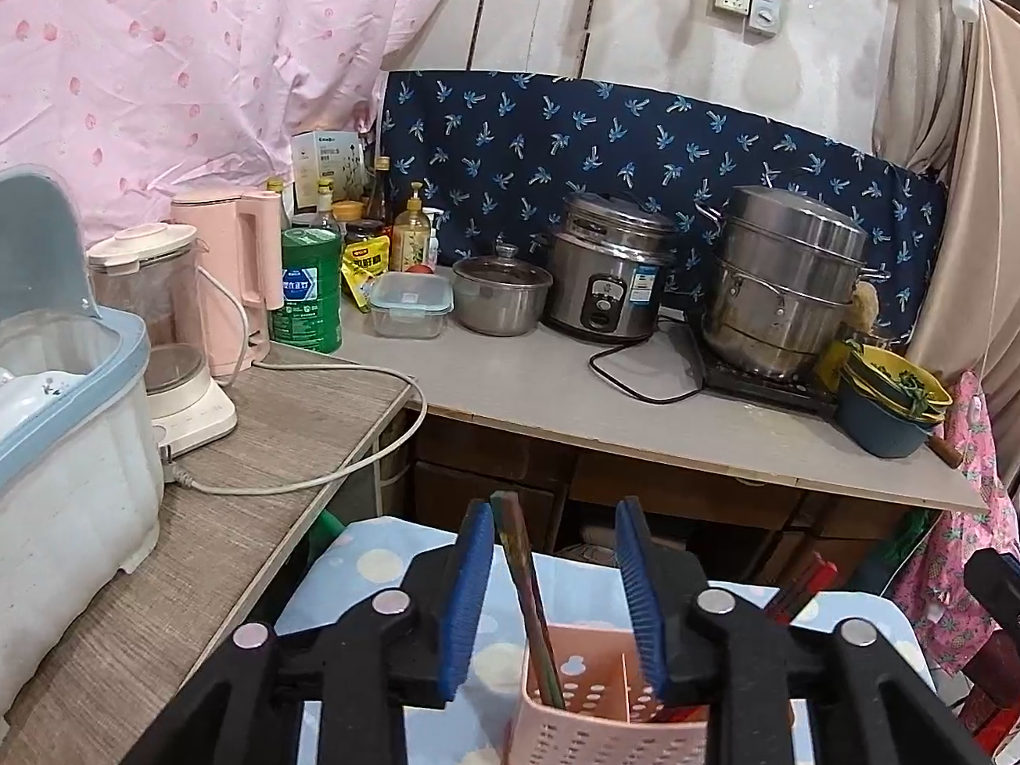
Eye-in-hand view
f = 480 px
To make the blender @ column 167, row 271 as far from the camera as the rice cooker, which way would the blender need to move, away from the camera or toward the camera? Answer in JSON. -> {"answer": "away from the camera"}
A robot ignoring depth compares the image sizes of the blender and the rice cooker. Would it underestimate or overestimate the true size of the rice cooker relative to the blender? Answer in JSON. -> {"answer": "underestimate"}
To push the blender off the nearer of the photo's left and right edges, which side of it do I poke, left or right? Answer in JSON. -> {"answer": "right"}
Would a gripper starting at the right edge of the image have more or less risk of hitting the blender than one at the left edge? Answer in JSON. -> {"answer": "less"}
